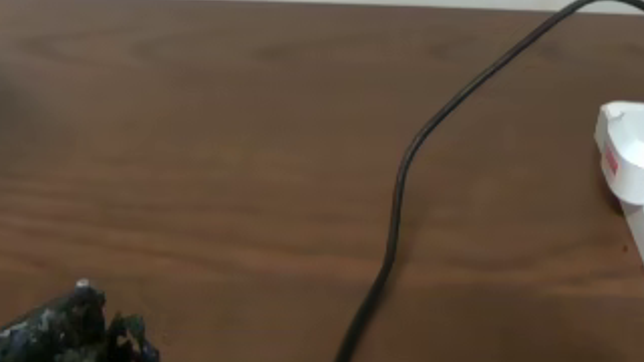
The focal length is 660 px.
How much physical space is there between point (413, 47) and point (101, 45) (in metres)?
0.26

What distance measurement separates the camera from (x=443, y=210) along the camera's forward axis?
0.37 m

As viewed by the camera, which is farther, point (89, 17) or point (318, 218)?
point (89, 17)

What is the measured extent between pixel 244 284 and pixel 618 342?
0.18 metres

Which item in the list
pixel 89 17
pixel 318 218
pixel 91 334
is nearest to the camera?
pixel 91 334

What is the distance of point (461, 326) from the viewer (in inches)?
12.08

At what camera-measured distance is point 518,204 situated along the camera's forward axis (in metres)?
0.37

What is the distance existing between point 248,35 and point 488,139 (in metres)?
0.25

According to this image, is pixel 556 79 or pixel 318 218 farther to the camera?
pixel 556 79

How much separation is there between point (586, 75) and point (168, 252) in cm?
33.2

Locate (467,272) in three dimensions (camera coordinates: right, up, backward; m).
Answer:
(0.075, -0.047, -0.334)

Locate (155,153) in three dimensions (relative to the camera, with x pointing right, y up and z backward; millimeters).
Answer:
(-103, 19, -437)

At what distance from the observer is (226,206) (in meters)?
0.39

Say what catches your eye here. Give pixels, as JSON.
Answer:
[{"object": "cable", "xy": [393, 234]}]

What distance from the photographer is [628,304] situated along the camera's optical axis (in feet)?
1.01

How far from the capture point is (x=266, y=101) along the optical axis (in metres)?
0.48

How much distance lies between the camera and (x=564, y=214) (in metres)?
0.36

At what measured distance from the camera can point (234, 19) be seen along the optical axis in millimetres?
600
